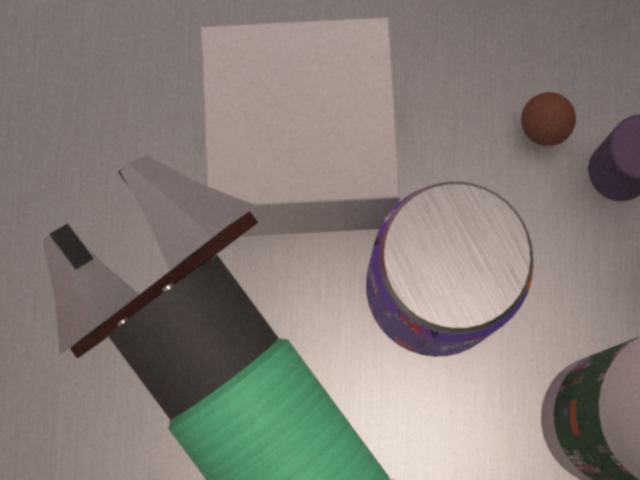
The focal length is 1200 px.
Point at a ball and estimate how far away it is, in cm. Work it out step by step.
Location: (548, 119)
Edge pixels: (521, 119), (575, 119)
Span in the image = 575 - 521 = 54 px
Actual span ≈ 3.1 cm
Depth = focal length · actual span / span in the image = 1200 · 3.1 / 54 = 68.9 cm
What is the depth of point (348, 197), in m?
0.636
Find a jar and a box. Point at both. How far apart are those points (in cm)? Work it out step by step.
Jar: pixel (448, 268), depth ≈ 60.2 cm
Box: pixel (302, 122), depth ≈ 64.4 cm
Offset across the image ≈ 10.7 cm
Depth offset = 64.4 - 60.2 = 4.2 cm
Distance = √(offset across the image² + depth offset²) = √(10.7² + 4.2²) = 11.5 cm
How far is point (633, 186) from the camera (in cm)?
68.6
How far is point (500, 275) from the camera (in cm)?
60.1
